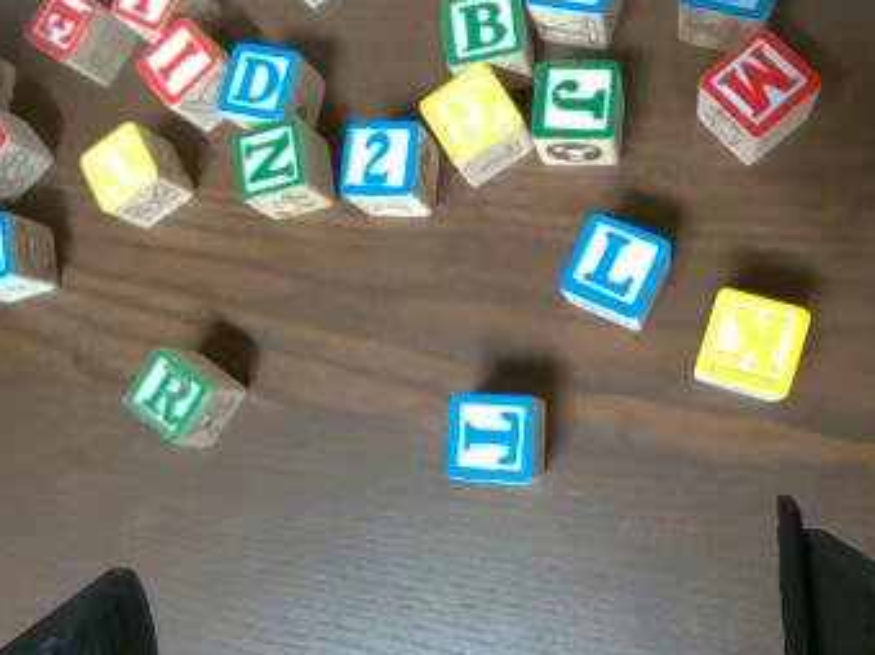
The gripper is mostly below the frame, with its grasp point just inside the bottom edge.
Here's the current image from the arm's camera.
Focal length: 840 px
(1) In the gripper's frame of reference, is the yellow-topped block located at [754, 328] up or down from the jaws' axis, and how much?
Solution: Down by 1.8 inches.
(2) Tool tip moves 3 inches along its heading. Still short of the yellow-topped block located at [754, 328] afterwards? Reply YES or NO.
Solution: YES.
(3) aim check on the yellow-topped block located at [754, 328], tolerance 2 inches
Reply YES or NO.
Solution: NO.
